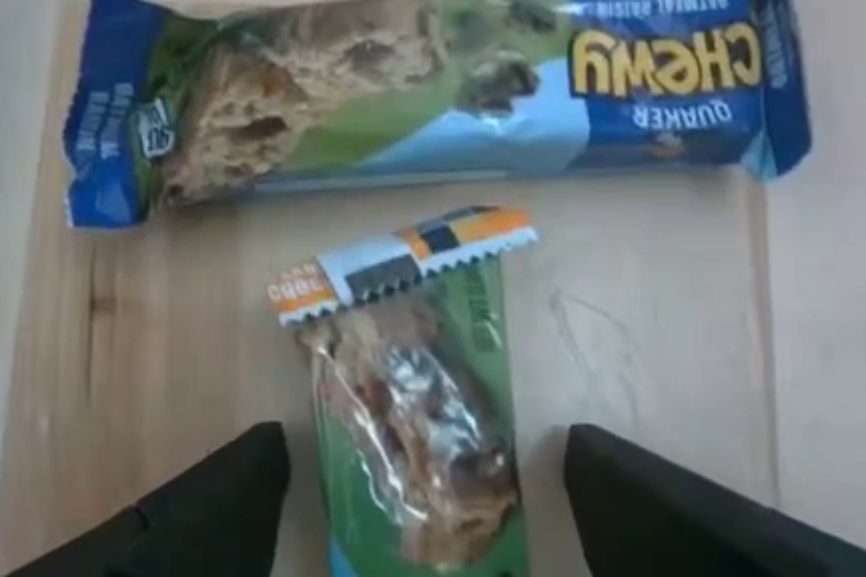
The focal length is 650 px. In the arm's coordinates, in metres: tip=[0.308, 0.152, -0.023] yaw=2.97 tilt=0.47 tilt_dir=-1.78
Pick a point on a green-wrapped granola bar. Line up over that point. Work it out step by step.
Green-wrapped granola bar: at (419, 447)
Spot straight below the gripper: (427, 453)
Offset right in the image ≈ -0.002 m
Offset up in the image ≈ 0.002 m
Image right, in the arm's axes = (cos(yaw), sin(yaw)) = (cos(2.97), sin(2.97)) = (-0.985, 0.171)
Image up, in the arm's axes = (-sin(yaw), cos(yaw)) = (-0.171, -0.985)
Move = offset right * image right + offset up * image up = -0.002 * (-0.985, 0.171) + 0.002 * (-0.171, -0.985) = (0.002, -0.002) m
New position = tip + move = (0.308, 0.152) + (0.002, -0.002) = (0.310, 0.150) m
Distance to move = sqrt(0.002^2 + (-0.002)^2) = 0.003 m
Lined up already (within 0.02 m)? 0.003 < 0.02, so yes
